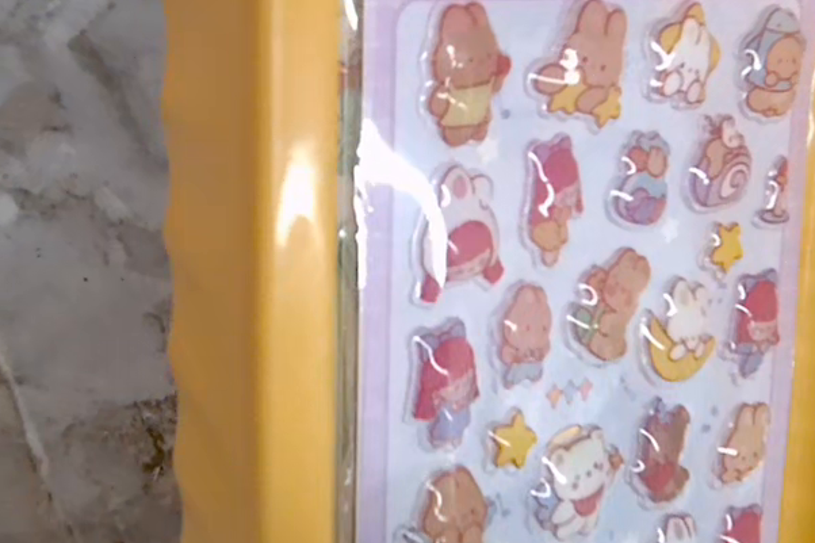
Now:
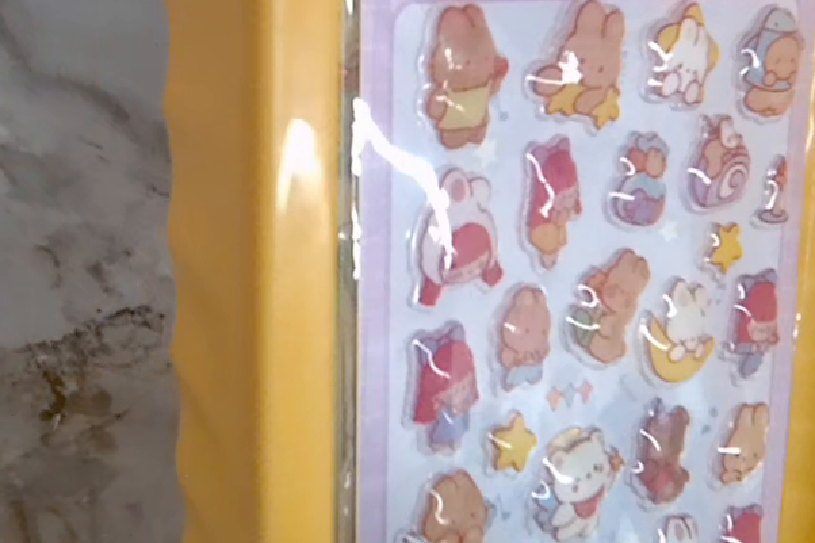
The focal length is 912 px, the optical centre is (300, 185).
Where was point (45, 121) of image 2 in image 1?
[158, 200]
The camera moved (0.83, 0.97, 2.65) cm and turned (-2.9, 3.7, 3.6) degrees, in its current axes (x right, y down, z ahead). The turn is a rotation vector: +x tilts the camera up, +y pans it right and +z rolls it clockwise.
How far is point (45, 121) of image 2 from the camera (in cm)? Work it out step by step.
In image 1: (158, 200)
Lens distortion: small
With the camera's turn undone = (158, 200) rotated by (2.9, -3.7, -3.6) degrees = (97, 165)
Shift in x = 97 − 45 = 52 px
Pixels from centre = 97 − 300 = -203 px
Depth = (focal length × move right − pixels from centre × move ahead) / shift = (912 × 0.83 − (-203) × 2.65) / 52 = (756.96 − (-537.95)) / 52 = 1294.91 / 52 = 24.9 cm
